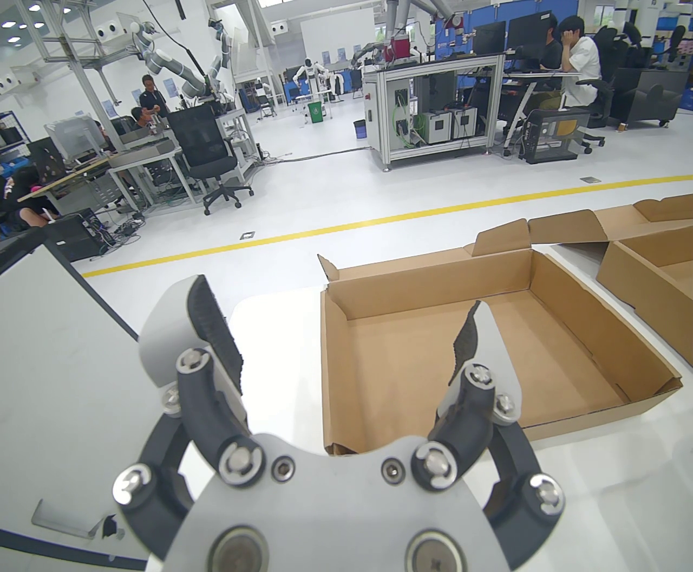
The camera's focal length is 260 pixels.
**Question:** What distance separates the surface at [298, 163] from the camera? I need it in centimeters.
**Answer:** 385 centimeters

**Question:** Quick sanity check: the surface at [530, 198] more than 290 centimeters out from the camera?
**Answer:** no

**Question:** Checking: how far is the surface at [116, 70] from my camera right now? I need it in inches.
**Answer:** 137 inches

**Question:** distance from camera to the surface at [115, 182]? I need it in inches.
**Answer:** 129 inches

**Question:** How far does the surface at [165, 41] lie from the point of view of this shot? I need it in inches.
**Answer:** 129 inches

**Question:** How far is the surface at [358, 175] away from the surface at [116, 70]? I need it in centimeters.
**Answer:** 405 centimeters

